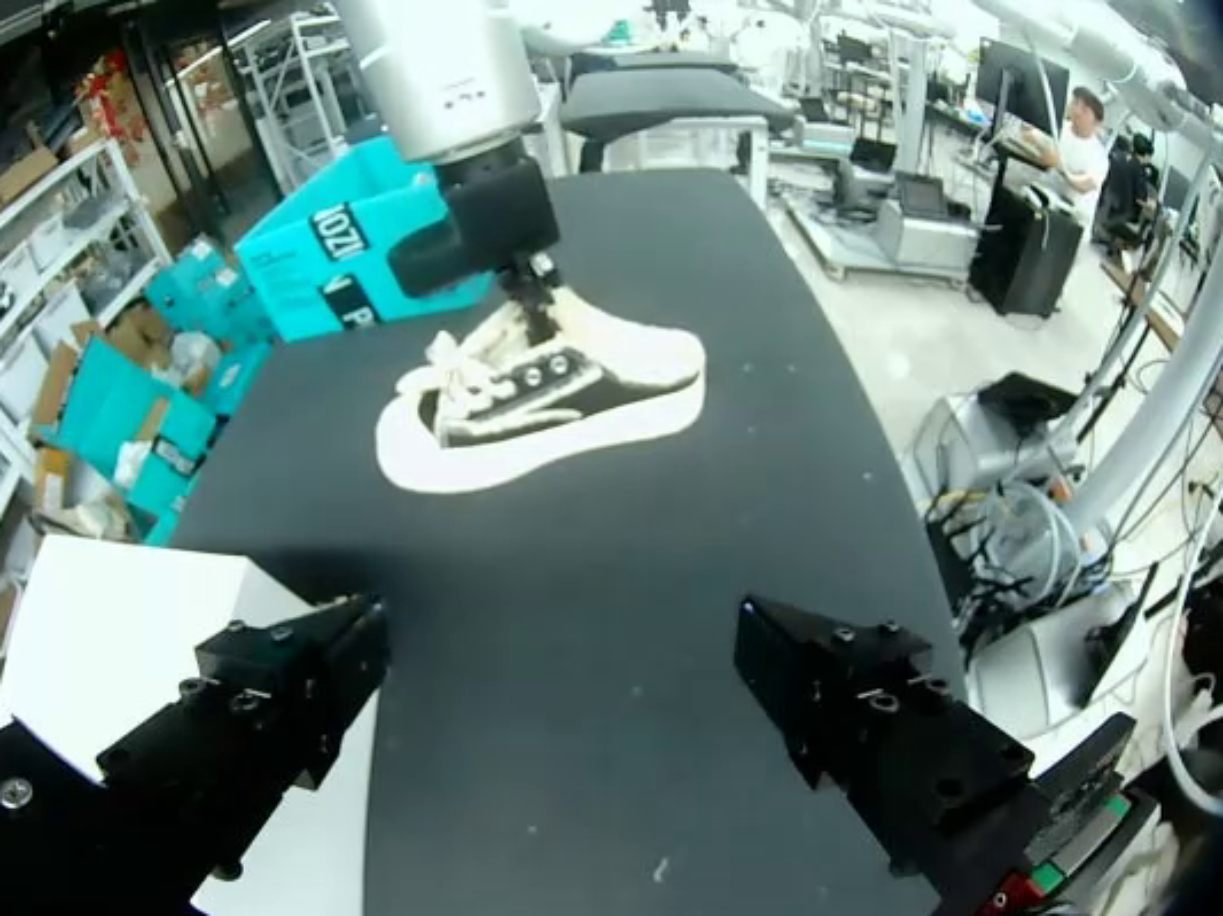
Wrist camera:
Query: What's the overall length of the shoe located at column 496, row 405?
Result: About 10.2 inches.
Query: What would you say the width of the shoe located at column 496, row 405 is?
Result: I'd say 4.8 inches.
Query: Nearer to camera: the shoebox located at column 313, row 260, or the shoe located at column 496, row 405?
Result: The closer one is the shoe.
